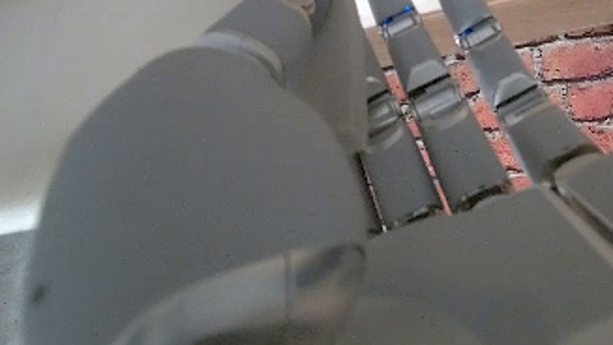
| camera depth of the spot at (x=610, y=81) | 641 mm |
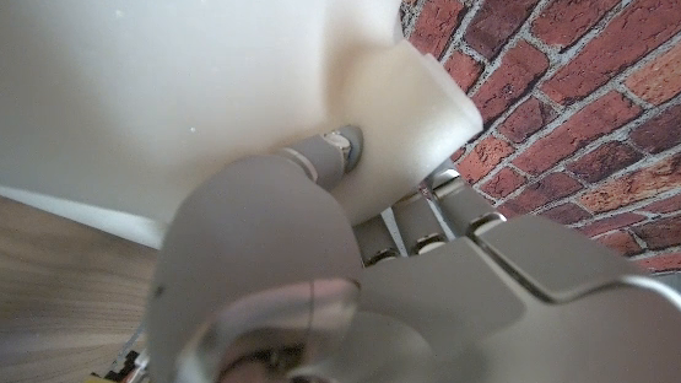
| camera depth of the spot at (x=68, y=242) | 212 mm |
